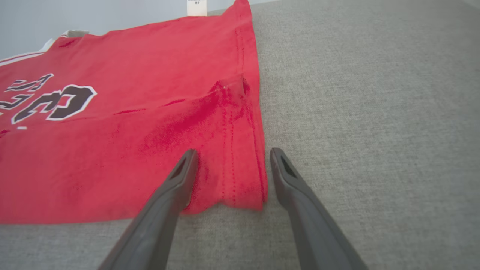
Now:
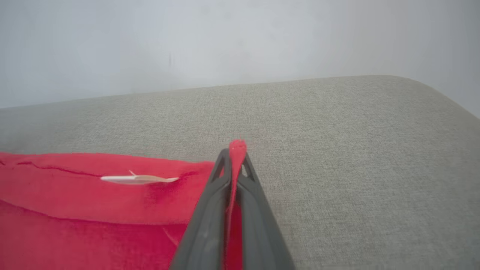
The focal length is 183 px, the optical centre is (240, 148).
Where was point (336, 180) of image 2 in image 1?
[339, 57]
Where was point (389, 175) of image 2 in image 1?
[393, 52]
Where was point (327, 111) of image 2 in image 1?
[332, 11]
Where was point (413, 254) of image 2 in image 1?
[414, 105]
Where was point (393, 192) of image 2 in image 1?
[396, 63]
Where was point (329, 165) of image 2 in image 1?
[332, 48]
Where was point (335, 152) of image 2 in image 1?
[338, 38]
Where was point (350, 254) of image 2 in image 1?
[350, 107]
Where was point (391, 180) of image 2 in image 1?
[395, 55]
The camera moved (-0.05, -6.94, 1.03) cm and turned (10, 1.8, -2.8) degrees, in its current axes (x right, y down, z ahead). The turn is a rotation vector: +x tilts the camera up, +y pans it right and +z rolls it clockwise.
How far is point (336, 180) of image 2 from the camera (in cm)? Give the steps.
Same point in image 1: (339, 57)
Lens distortion: small
Without the rotation = (339, 57) rotated by (-10, -1.8, 2.8) degrees = (329, 99)
Parallax in y = 99 - 180 = -81 px
Pixels from centre = 99 - 148 = -49 px
Depth = (focal length × move down - pixels from centre × move ahead) / parallax = (183 × (-6.94) - (-49) × 1.03) / (-81) = (-1270.02 - (-50.47)) / (-81) = -1219.55 / (-81) = 15.1 cm
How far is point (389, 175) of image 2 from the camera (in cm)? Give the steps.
Same point in image 1: (393, 52)
Lens distortion: too large to triangulate
Depth by eye ≈ 14.9 cm
